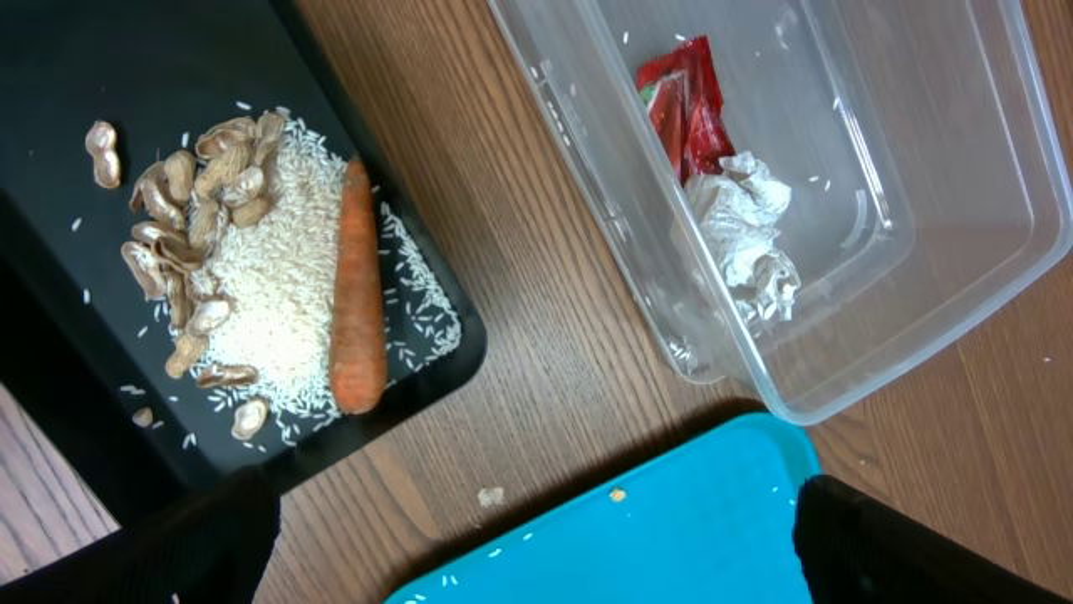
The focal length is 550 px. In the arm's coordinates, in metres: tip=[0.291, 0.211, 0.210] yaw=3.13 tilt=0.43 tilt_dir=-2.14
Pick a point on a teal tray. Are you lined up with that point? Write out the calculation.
Teal tray: at (691, 542)
Where the gripper would land: (446, 329)
Offset right in the picture ~ 0.157 m
Offset up in the picture ~ -0.145 m
Picture right, in the arm's axes = (cos(yaw), sin(yaw)) = (cos(3.13), sin(3.13)) = (-1.000, 0.012)
Picture up, in the arm's axes = (-sin(yaw), cos(yaw)) = (-0.012, -1.000)
Move = offset right * picture right + offset up * picture up = 0.157 * (-1.000, 0.012) + (-0.145) * (-0.012, -1.000) = (-0.155, 0.147) m
Target = tip + move = (0.291, 0.211) + (-0.155, 0.147) = (0.136, 0.358) m
Distance to move = sqrt((-0.155)**2 + 0.147**2) = 0.214 m
Lined up (within 0.02 m)? 0.214 >= 0.02, so no
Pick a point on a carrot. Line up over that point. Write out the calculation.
Carrot: at (359, 341)
Where the gripper would land: (446, 329)
Offset right in the picture ~ -0.044 m
Offset up in the picture ~ -0.001 m
Picture right, in the arm's axes = (cos(yaw), sin(yaw)) = (cos(3.13), sin(3.13)) = (-1.000, 0.012)
Picture up, in the arm's axes = (-sin(yaw), cos(yaw)) = (-0.012, -1.000)
Move = offset right * picture right + offset up * picture up = -0.044 * (-1.000, 0.012) + (-0.001) * (-0.012, -1.000) = (0.044, 0.000) m
Target = tip + move = (0.291, 0.211) + (0.044, 0.000) = (0.335, 0.211) m
Distance to move = sqrt(0.044**2 + 0.000**2) = 0.044 m
Lined up already (within 0.02 m)? 0.044 >= 0.02, so no
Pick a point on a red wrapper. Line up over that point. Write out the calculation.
Red wrapper: at (676, 76)
Where the gripper would land: (446, 329)
Offset right in the picture ~ 0.120 m
Offset up in the picture ~ 0.137 m
Picture right, in the arm's axes = (cos(yaw), sin(yaw)) = (cos(3.13), sin(3.13)) = (-1.000, 0.012)
Picture up, in the arm's axes = (-sin(yaw), cos(yaw)) = (-0.012, -1.000)
Move = offset right * picture right + offset up * picture up = 0.120 * (-1.000, 0.012) + 0.137 * (-0.012, -1.000) = (-0.122, -0.136) m
Target = tip + move = (0.291, 0.211) + (-0.122, -0.136) = (0.169, 0.075) m
Distance to move = sqrt((-0.122)**2 + (-0.136)**2) = 0.183 m
Lined up already (within 0.02 m)? 0.183 >= 0.02, so no
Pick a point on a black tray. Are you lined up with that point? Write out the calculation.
Black tray: at (139, 64)
Where the gripper would land: (446, 329)
Offset right in the picture ~ -0.143 m
Offset up in the picture ~ 0.129 m
Picture right, in the arm's axes = (cos(yaw), sin(yaw)) = (cos(3.13), sin(3.13)) = (-1.000, 0.012)
Picture up, in the arm's axes = (-sin(yaw), cos(yaw)) = (-0.012, -1.000)
Move = offset right * picture right + offset up * picture up = -0.143 * (-1.000, 0.012) + 0.129 * (-0.012, -1.000) = (0.141, -0.131) m
Target = tip + move = (0.291, 0.211) + (0.141, -0.131) = (0.432, 0.080) m
Distance to move = sqrt(0.141**2 + (-0.131)**2) = 0.192 m
Lined up (within 0.02 m)? 0.192 >= 0.02, so no
